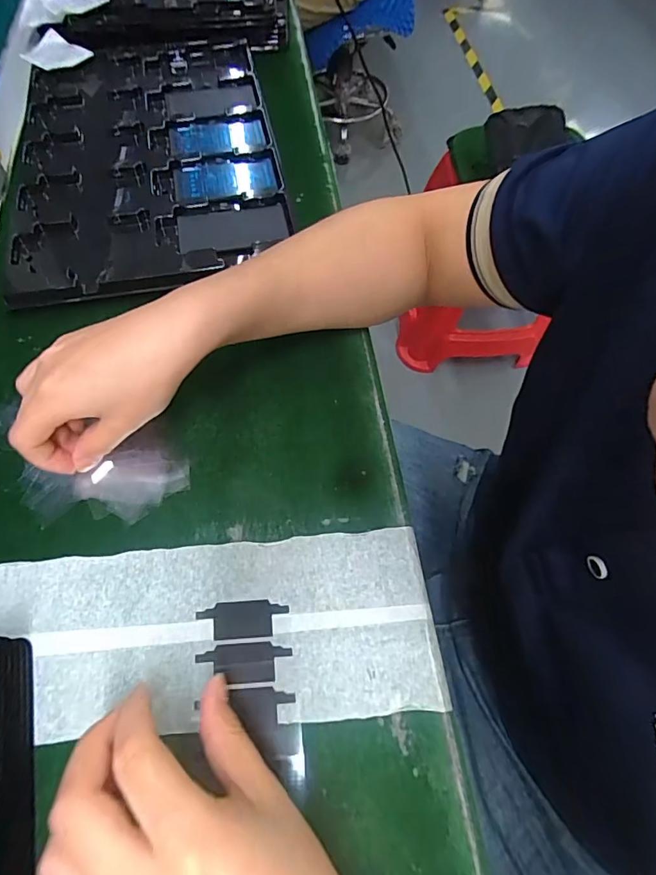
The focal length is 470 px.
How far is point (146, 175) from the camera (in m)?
0.42
